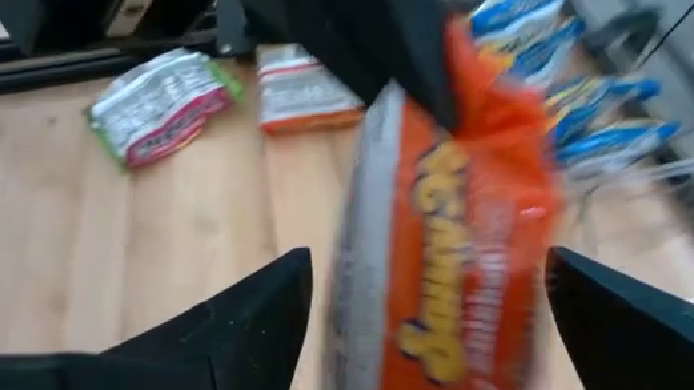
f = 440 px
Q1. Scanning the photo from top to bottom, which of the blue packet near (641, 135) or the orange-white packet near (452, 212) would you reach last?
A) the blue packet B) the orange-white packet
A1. B

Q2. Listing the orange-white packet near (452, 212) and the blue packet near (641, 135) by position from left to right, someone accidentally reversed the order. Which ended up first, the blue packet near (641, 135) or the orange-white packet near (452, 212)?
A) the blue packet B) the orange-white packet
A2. A

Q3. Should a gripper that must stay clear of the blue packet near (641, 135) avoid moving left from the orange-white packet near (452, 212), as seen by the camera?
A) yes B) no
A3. B

